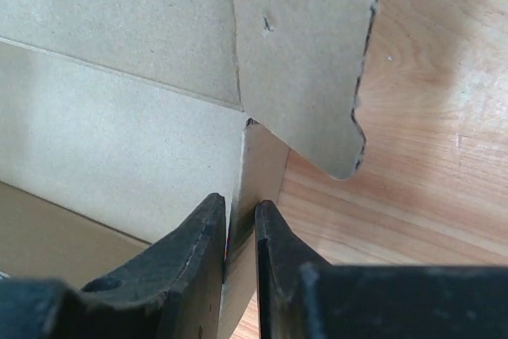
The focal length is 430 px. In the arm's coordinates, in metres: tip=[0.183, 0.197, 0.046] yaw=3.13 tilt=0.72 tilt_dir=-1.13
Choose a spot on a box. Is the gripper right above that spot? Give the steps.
Box: pixel (154, 61)
Going straight down, the gripper lands at: (271, 177)
Error right in the picture ~ -0.016 m
Error up in the picture ~ 0.049 m
Picture right, in the arm's axes = (cos(yaw), sin(yaw)) = (cos(3.13), sin(3.13)) = (-1.000, 0.012)
Picture up, in the arm's axes = (-sin(yaw), cos(yaw)) = (-0.012, -1.000)
Move = error right * picture right + error up * picture up = -0.016 * (-1.000, 0.012) + 0.049 * (-0.012, -1.000) = (0.015, -0.049) m
Goal = tip + move = (0.183, 0.197) + (0.015, -0.049) = (0.198, 0.148) m
Length of the move = sqrt(0.015**2 + (-0.049)**2) = 0.051 m
Lined up (within 0.02 m)? 0.051 >= 0.02, so no
